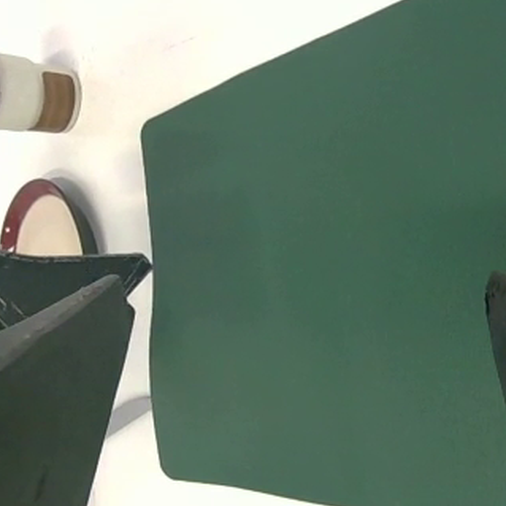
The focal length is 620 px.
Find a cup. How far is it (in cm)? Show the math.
Location: (18, 94)
Edges: (21, 131), (25, 59)
Apparent span = √((25 - 21)² + (131 - 59)²) = 72 px
Actual span ≈ 6.7 cm
Depth = focal length · actual span / apparent span = 620 · 6.7 / 72 = 57.7 cm
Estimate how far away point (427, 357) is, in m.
0.34
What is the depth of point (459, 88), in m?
0.33
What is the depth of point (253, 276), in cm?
43.9
